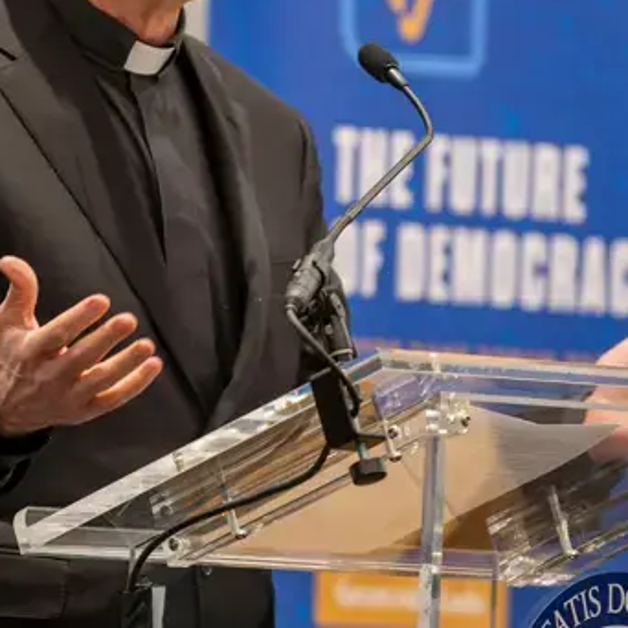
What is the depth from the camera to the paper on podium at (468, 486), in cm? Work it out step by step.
Edges: (220, 553), (610, 430)
Real span across the view ≈ 26.8 cm
Apparent span = √((610 − 220)² + (553 − 430)²) = 409 px
Focal length ≈ 6190 px
Distance from the camera = focal length × real span ÷ apparent span = 6190 × 26.8 ÷ 409 = 405.6 cm
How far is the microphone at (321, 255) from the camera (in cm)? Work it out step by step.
Edges: (379, 43), (297, 317)
Real span across the view ≈ 18.8 cm
Apparent span = √((379 − 297)² + (317 − 43)²) = 286 px
Distance from the camera = focal length × real span ÷ apparent span = 6190 × 18.8 ÷ 286 = 406.9 cm
